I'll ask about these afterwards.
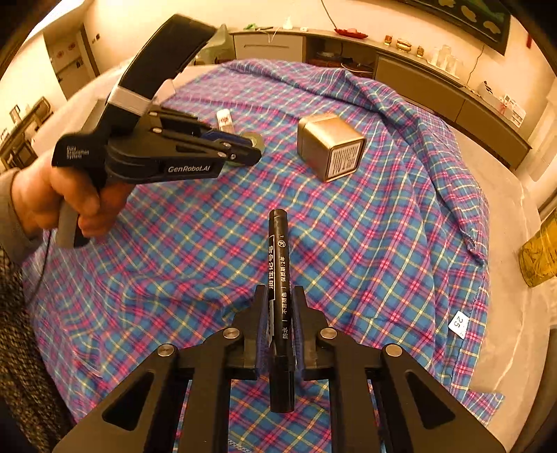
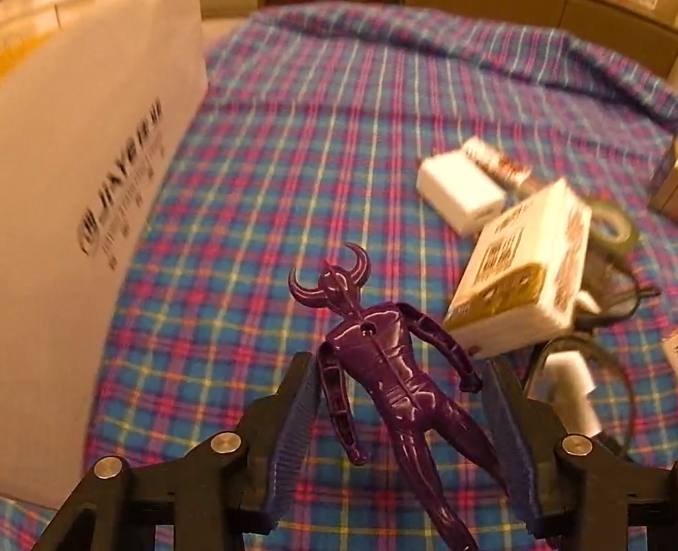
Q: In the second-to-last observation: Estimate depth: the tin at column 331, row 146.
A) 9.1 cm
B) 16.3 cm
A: B) 16.3 cm
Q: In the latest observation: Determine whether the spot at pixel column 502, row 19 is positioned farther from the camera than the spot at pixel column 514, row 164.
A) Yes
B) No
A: A) Yes
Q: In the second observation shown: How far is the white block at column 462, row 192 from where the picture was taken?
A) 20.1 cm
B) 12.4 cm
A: A) 20.1 cm
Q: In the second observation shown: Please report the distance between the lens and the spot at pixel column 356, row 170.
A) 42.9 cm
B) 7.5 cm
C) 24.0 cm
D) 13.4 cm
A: C) 24.0 cm
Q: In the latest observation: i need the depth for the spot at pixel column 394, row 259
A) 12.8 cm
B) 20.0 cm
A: B) 20.0 cm
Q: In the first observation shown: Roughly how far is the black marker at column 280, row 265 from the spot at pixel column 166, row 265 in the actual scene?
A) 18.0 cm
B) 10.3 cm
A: B) 10.3 cm
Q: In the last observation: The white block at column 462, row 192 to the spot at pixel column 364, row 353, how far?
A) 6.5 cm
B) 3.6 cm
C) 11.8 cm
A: C) 11.8 cm
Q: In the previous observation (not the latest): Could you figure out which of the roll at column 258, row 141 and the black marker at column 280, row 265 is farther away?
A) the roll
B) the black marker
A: A) the roll
